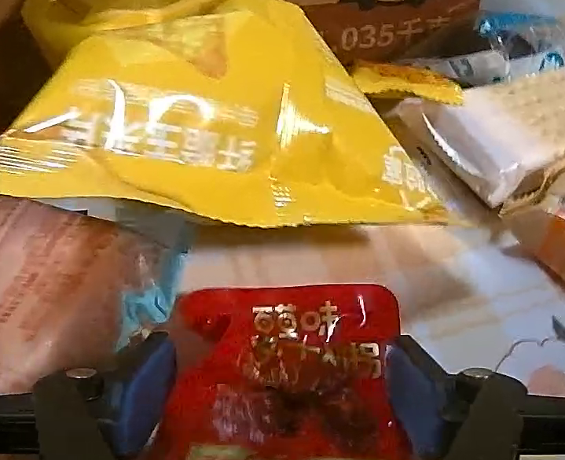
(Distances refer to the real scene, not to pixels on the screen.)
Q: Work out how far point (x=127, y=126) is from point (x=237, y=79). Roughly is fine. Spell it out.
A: Thirty-two millimetres.
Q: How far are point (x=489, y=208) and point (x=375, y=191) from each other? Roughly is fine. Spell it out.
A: Seventy-two millimetres.
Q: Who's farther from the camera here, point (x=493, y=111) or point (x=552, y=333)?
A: Point (x=493, y=111).
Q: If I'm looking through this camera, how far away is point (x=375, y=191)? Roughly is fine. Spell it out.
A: One hundred sixty-three millimetres.
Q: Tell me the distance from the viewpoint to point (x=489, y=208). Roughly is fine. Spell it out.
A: Two hundred thirteen millimetres.
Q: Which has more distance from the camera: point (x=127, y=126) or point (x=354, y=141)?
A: Point (x=354, y=141).
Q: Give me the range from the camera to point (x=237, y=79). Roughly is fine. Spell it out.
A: One hundred forty-three millimetres.
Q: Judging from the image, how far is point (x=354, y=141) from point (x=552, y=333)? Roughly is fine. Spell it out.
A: Ninety-two millimetres.
